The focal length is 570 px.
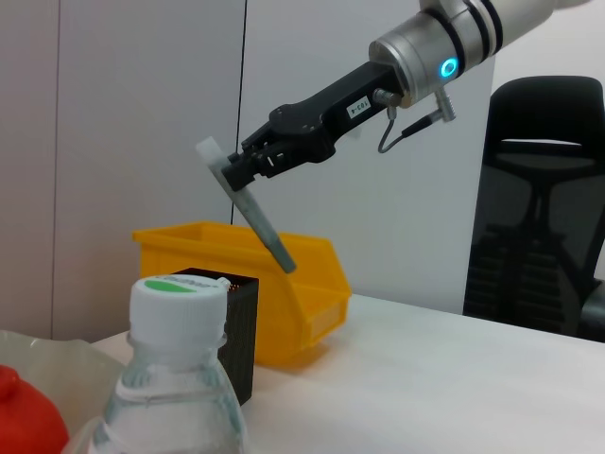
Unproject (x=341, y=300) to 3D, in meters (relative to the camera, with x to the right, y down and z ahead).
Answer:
(0.052, 0.081, 0.655)

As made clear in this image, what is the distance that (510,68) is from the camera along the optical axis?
1851 mm

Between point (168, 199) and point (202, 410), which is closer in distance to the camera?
point (202, 410)

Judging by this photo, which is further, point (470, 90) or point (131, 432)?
point (470, 90)

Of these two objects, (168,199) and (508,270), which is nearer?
(168,199)

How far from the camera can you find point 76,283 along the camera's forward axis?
0.654 meters

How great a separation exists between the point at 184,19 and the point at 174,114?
0.127 m

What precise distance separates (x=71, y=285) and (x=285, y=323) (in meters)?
0.254

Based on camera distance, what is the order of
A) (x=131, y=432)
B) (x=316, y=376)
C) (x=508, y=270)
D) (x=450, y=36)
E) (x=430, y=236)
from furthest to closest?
(x=508, y=270)
(x=430, y=236)
(x=316, y=376)
(x=450, y=36)
(x=131, y=432)

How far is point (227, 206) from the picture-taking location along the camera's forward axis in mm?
950

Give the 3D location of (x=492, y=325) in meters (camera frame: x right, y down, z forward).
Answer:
(0.272, 0.133, 0.800)

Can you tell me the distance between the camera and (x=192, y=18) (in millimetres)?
792

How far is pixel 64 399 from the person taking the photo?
42.7cm

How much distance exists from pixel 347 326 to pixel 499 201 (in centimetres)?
119.8

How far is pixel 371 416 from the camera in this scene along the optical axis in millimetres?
499

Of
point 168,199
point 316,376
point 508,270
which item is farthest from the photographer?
point 508,270

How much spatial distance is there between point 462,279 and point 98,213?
1.764 feet

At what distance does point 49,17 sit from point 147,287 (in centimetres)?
48.9

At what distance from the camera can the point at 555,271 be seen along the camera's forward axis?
1623 millimetres

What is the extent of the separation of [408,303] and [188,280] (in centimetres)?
75.4

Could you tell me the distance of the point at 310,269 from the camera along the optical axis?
2.246 ft

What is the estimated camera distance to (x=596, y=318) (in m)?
1.225

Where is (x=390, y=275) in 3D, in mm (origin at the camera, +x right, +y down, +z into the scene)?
(151, 74, 917)
